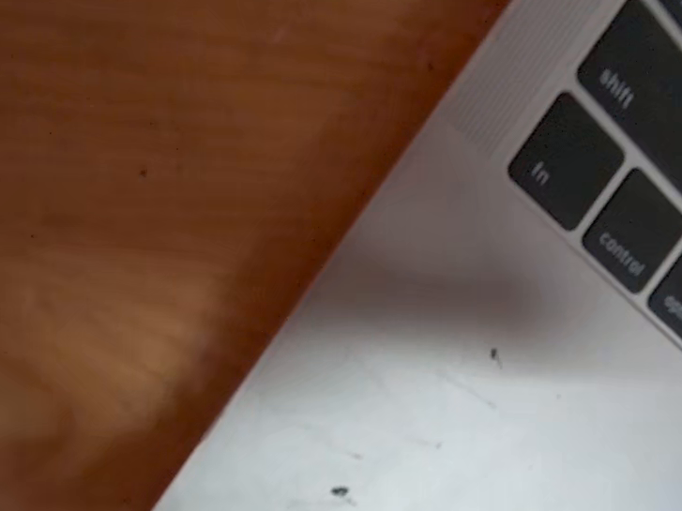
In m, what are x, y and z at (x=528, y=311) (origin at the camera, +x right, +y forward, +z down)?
(0.035, 0.112, 0.010)

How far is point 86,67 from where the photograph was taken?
10.2cm

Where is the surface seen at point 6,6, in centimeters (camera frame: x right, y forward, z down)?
(-4.4, 10.0, -3.2)

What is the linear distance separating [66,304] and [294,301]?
35 mm

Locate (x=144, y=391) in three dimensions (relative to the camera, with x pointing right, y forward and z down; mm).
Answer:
(-32, 113, 22)

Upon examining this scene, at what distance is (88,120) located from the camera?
0.340 feet

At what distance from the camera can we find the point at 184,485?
0.354ft

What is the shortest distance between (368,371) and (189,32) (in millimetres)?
57

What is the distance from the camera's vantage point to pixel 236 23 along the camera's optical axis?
0.103 metres

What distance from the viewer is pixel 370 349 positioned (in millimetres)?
109

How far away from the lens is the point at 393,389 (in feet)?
0.362

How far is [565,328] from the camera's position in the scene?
0.113 metres

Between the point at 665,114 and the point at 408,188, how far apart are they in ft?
0.160

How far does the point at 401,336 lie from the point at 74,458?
0.058 m

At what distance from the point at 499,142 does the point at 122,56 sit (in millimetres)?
59

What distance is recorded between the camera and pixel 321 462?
0.111m

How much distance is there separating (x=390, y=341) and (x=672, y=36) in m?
0.070

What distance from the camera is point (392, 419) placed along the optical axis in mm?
111
